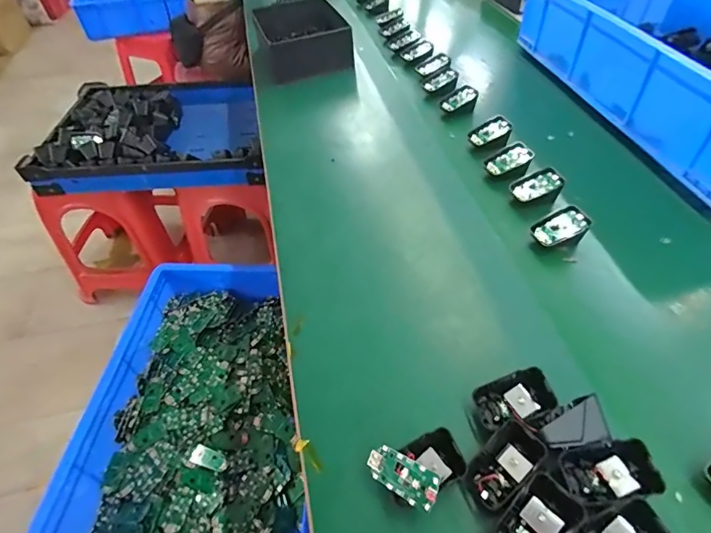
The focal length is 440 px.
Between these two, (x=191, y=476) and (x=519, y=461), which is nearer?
(x=519, y=461)

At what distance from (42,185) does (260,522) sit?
3.103 feet

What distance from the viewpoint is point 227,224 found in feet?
5.441

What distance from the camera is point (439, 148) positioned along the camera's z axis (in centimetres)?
76.3

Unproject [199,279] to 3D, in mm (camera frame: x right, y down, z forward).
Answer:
(-347, 27, 968)

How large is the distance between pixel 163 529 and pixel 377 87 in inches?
35.06

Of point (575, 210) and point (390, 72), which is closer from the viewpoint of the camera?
point (575, 210)

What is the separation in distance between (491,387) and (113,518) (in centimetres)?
64.9

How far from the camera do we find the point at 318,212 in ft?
2.097

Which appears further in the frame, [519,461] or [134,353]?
[134,353]

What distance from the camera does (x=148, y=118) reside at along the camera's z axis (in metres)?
1.194

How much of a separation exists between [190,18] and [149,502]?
1.461 metres

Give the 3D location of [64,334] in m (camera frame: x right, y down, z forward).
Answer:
(-0.918, 0.215, 1.376)

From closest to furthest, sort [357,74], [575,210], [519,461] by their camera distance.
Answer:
[519,461]
[575,210]
[357,74]

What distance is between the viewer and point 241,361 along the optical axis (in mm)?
861

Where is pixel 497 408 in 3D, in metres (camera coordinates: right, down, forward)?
(0.137, 0.136, 0.423)

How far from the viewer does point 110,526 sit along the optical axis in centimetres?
69.5

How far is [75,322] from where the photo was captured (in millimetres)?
1460

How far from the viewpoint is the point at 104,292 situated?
1455mm

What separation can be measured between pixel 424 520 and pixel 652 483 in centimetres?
18.5

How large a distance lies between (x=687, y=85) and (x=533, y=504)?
0.606 m

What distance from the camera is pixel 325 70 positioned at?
962mm

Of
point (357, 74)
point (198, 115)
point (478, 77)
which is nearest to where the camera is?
point (357, 74)
